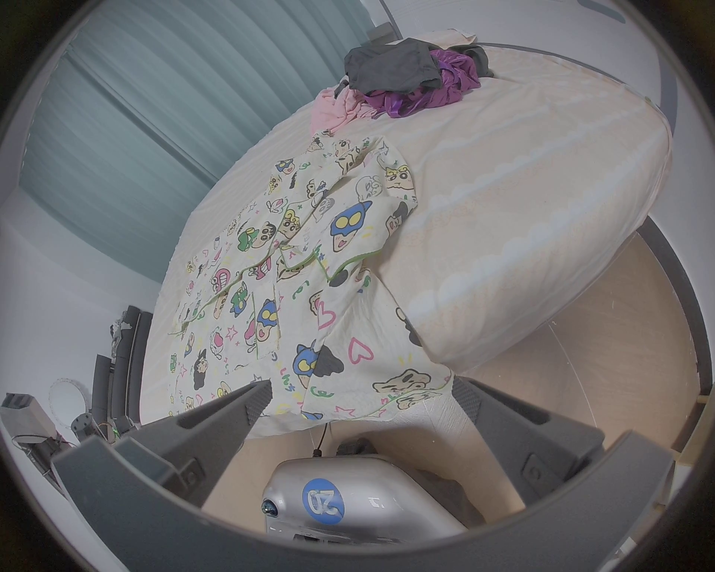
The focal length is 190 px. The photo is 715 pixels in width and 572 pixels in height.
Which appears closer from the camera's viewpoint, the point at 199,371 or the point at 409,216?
the point at 409,216

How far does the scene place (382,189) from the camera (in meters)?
0.185

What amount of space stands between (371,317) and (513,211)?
0.504ft

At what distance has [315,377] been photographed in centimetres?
15.9

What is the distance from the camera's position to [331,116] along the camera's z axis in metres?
0.376

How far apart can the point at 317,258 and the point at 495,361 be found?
51.4cm

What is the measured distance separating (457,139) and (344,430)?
72.8 centimetres

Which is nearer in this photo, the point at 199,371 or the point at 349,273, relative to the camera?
the point at 349,273

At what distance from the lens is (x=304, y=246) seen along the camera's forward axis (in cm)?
23.4

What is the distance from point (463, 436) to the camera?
37.4 cm

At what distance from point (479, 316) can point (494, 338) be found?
0.154ft

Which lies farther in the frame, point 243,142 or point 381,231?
point 243,142

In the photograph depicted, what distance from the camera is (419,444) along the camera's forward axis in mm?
410

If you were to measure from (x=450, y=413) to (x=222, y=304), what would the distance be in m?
0.571

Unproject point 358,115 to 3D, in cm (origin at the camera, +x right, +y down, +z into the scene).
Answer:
(0.3, -40.9, 36.6)

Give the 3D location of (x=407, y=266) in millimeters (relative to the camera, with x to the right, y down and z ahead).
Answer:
(43, -17, 162)

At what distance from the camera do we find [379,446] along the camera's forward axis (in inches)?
17.69

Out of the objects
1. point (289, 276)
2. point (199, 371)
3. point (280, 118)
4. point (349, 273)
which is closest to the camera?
point (349, 273)

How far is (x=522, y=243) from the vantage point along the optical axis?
0.123m

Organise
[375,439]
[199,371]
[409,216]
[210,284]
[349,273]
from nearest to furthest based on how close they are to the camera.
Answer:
[349,273], [409,216], [199,371], [210,284], [375,439]

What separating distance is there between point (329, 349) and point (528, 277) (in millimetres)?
169

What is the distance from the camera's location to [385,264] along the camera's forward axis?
0.172 metres

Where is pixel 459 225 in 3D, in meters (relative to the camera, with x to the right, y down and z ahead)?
(0.090, -0.054, 0.152)
